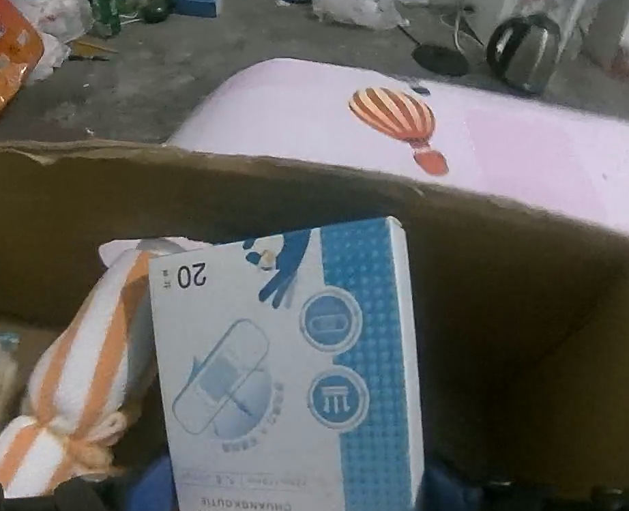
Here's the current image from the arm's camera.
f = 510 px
Report the depth value at the cardboard box at (598, 308).
1: 26 cm
2: 4 cm
3: 14 cm
4: 8 cm

3

What's the distance between the plaster box at (290, 401) and the cardboard box at (598, 308)?
1: 10 cm
2: 3 cm
3: 6 cm
4: 18 cm

1

Relative to the camera, is pixel (105, 90) farther off than pixel (254, 449)?
1: Yes
2: No

1

I need the depth offset of pixel (11, 408) relative to the plaster box at (290, 401), please.
1: 3 cm
2: 5 cm
3: 7 cm

3

Which has the larger depth value, pixel (528, 443) or pixel (391, 53)?
1: pixel (528, 443)
2: pixel (391, 53)

2

Say whether pixel (258, 116) sits closer to the lens than pixel (84, 224) does.
1: No
2: Yes

1

Not the pixel distance, the real one: how far is pixel (105, 90) from pixel (391, 53)?
1: 71 cm
2: 43 cm
3: 119 cm
4: 26 cm

1

